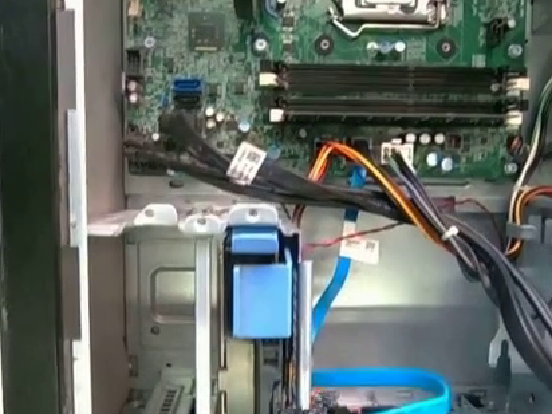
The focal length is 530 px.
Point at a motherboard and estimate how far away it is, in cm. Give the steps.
Location: (296, 20)
Edge pixels: (125, 37), (524, 37)
Span in the image = 524 - 125 = 399 px
True span: about 24.3 cm
Distance from the camera = focal length * true span / span in the image = 530 * 24.3 / 399 = 32.3 cm
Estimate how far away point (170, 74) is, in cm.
31.7
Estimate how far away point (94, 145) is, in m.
0.27
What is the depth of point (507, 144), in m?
0.33
